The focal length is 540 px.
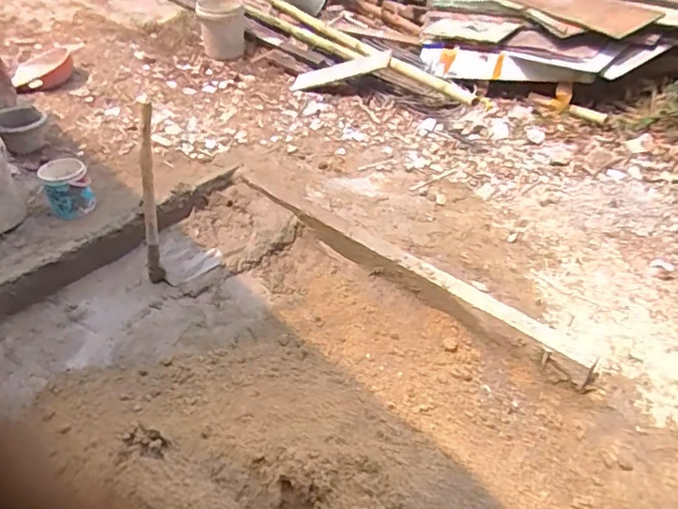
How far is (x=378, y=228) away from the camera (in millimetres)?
2098

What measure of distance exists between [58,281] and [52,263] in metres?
0.157

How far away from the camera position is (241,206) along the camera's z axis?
213.4 centimetres

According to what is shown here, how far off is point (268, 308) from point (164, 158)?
1.162 m

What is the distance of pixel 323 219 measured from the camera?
78.17 inches

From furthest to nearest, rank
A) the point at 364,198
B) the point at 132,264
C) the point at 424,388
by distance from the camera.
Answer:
the point at 364,198
the point at 132,264
the point at 424,388

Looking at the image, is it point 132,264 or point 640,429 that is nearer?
point 640,429

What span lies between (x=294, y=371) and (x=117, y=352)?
0.625 meters

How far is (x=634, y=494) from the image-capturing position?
51.97 inches

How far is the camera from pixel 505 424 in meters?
1.390

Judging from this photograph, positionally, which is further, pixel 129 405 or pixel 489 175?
pixel 489 175

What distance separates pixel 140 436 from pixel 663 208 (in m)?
2.225

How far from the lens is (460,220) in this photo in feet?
7.055

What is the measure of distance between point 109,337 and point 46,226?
2.422 feet

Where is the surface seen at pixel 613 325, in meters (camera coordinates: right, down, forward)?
(0.887, 0.229, 1.728)

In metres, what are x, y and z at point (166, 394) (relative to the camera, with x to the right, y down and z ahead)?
(-0.469, 0.382, 1.458)

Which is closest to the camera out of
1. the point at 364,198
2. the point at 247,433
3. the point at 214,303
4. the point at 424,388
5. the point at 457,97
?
the point at 247,433

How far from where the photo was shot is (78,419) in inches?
58.75

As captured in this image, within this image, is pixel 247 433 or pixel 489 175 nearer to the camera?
pixel 247 433

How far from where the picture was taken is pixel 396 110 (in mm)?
2781

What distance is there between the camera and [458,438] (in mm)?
1221

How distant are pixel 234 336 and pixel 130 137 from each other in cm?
152.3

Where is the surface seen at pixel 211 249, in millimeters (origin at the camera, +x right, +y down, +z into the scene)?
(-473, -19, 1989)
